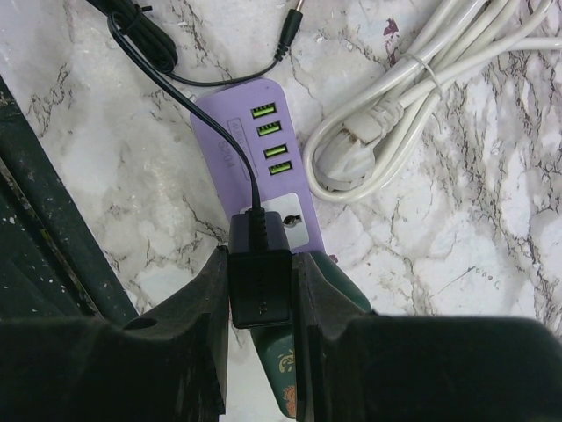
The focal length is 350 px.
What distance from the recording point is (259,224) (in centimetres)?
14.8

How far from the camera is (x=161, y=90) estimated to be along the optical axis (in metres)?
0.189

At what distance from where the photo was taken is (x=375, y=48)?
0.663 feet

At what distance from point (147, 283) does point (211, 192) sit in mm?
76

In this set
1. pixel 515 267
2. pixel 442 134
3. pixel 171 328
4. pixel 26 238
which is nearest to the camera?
pixel 171 328

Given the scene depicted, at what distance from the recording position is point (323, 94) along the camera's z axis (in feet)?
0.677

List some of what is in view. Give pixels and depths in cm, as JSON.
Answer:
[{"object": "purple power strip", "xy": [230, 149], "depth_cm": 17.8}]

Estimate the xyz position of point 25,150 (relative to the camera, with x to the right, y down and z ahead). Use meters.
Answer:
(-0.145, -0.035, 0.191)

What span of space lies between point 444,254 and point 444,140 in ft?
0.298

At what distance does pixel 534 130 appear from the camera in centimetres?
24.3

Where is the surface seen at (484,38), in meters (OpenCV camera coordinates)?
(0.115, -0.101, 0.196)

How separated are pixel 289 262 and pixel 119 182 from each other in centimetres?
12.5

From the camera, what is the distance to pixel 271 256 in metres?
0.134

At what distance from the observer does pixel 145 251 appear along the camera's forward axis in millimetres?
221

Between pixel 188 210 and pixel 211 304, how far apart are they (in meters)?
0.136

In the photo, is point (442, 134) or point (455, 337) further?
point (442, 134)

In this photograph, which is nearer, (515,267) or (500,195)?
(500,195)

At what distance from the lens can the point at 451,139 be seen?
0.233 metres
